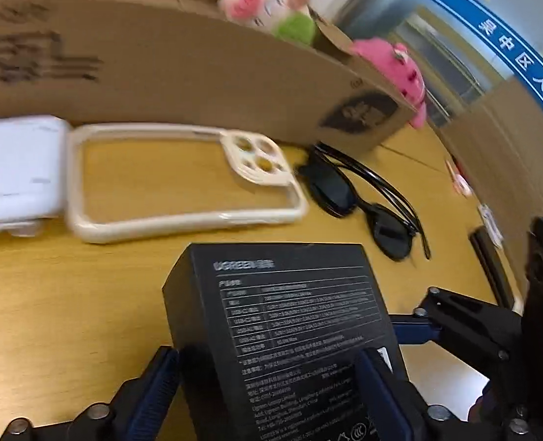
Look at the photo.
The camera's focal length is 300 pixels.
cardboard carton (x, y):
column 132, row 64
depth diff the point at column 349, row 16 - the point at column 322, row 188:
718 millimeters.
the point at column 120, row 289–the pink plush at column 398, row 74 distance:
594 millimeters.
